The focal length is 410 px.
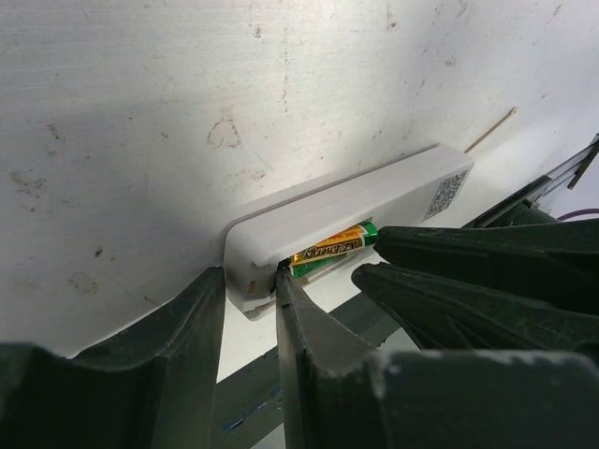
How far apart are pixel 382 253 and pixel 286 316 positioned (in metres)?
0.092

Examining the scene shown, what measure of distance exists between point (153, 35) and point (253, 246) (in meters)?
0.071

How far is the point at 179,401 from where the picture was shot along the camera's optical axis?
0.071 meters

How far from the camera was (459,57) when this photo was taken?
0.190 meters

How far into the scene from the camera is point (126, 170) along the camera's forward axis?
10.0 centimetres

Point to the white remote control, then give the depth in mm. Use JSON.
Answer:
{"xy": [356, 206], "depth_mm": 163}

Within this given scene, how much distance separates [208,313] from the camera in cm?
10.4

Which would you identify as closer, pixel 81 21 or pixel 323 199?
pixel 81 21

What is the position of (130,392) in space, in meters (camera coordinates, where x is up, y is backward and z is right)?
(-0.020, -0.046, -0.020)

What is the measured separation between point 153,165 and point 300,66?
0.176ft

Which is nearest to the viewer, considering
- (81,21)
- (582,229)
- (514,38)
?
(81,21)

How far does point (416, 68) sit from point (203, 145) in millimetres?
103

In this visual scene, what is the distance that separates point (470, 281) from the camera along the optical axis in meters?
0.166

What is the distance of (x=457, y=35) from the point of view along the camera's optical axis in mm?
178

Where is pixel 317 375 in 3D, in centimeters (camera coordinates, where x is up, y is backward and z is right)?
(-1.6, -4.2, 0.2)

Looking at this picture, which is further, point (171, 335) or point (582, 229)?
point (582, 229)

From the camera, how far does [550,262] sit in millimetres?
141

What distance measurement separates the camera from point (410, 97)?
0.593 feet
